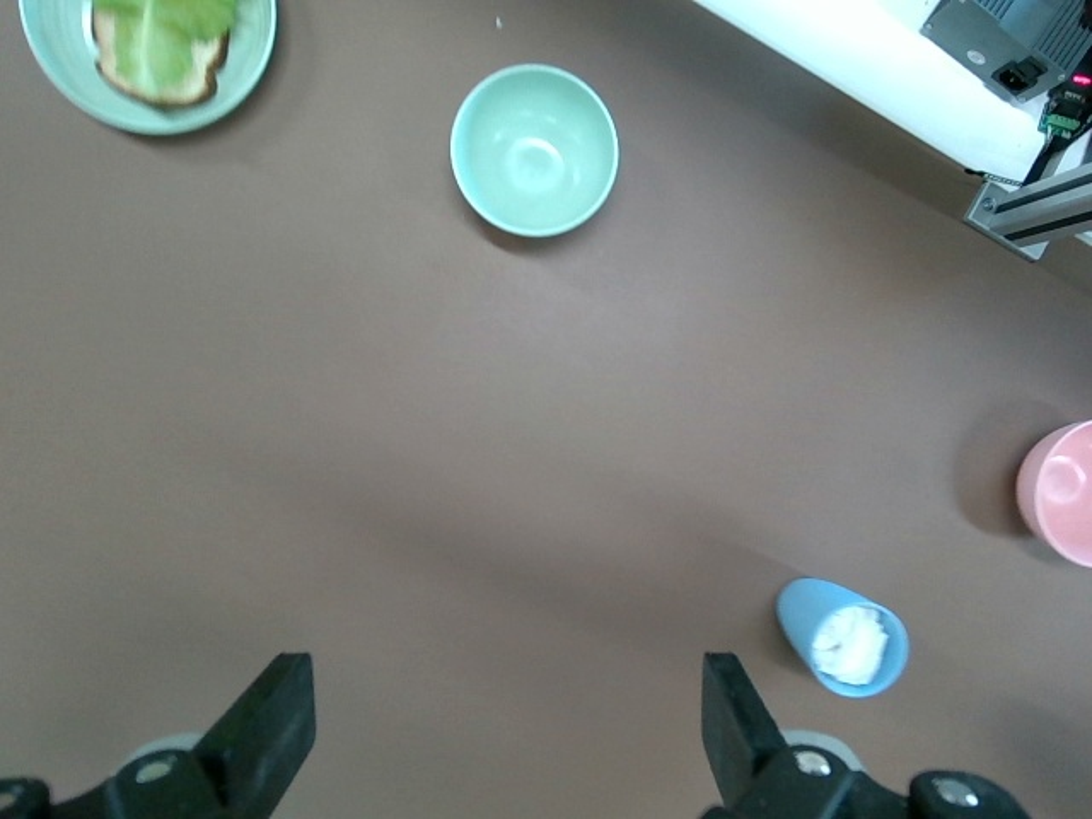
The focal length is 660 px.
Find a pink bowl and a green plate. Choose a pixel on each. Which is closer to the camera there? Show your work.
Pink bowl: pixel (1055, 470), depth ≈ 60.9 cm
Green plate: pixel (74, 77), depth ≈ 54.1 cm
Comparison: 54.1 < 60.9
Closer: green plate
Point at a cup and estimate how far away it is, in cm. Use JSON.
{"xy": [809, 601], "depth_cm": 57.2}
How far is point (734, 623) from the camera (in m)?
0.622
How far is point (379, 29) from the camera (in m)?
0.567
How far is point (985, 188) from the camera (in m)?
0.594
